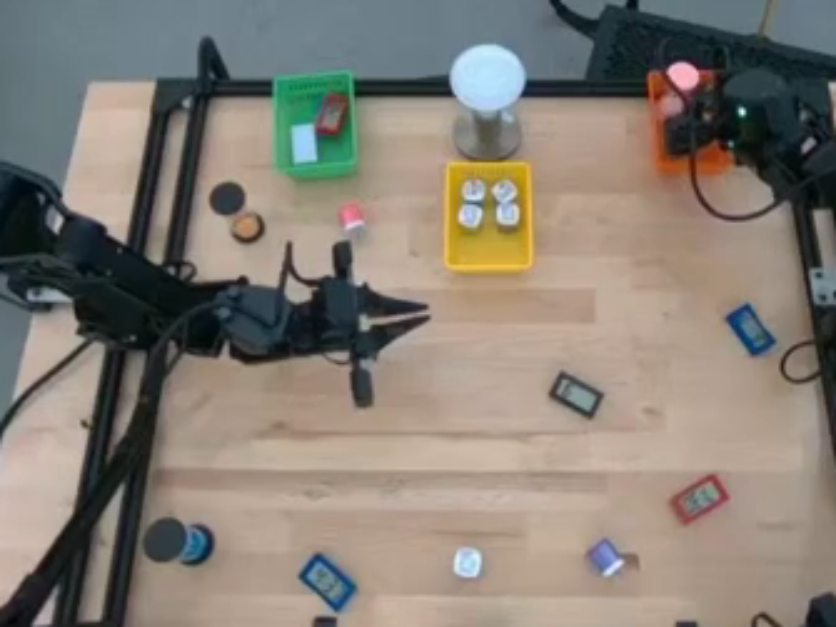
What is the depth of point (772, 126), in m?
0.882
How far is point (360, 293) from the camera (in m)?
0.890
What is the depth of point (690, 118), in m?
0.993
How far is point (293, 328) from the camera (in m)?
0.851
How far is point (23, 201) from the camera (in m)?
0.708
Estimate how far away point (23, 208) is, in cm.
71.1
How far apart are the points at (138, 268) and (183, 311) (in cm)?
7.6
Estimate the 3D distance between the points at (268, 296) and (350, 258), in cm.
12.4
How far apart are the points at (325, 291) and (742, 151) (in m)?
0.516
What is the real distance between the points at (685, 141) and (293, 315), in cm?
52.3
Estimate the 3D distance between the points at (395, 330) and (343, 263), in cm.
9.5
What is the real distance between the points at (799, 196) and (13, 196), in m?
0.781
